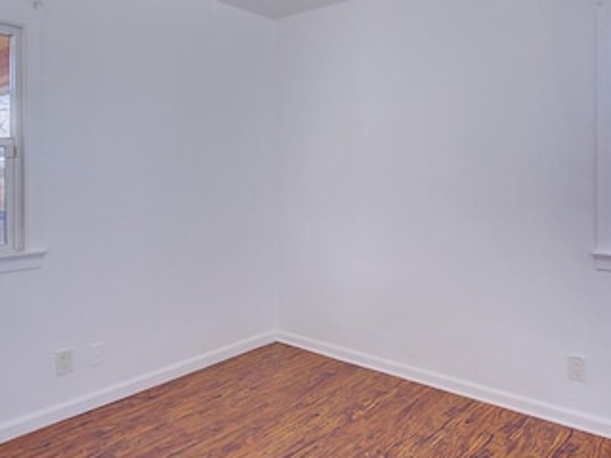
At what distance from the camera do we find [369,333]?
3.70 metres

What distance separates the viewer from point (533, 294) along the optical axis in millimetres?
2876

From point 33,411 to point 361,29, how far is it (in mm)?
3067

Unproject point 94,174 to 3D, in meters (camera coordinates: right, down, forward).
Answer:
(-1.21, -0.32, 3.10)

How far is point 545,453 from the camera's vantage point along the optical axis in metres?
2.53

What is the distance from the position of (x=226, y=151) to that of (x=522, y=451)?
2.68m

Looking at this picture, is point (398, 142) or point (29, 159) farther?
point (398, 142)

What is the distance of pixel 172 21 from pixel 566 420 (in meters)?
3.37

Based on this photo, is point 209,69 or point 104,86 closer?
point 104,86

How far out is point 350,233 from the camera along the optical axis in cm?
378

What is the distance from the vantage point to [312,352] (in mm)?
4012

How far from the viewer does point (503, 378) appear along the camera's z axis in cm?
303

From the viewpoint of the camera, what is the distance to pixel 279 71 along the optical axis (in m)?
4.14

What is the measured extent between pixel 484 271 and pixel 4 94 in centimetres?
282

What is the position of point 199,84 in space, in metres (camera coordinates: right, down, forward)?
(-0.72, -1.00, 3.61)

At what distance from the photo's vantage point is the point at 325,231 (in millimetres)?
3938

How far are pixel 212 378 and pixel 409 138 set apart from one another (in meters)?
2.06

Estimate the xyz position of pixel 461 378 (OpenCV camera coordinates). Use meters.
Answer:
(0.98, 0.93, 3.21)

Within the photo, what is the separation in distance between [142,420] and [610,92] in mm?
3057

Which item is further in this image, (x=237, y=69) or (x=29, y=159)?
(x=237, y=69)

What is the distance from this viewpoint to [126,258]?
3295 mm
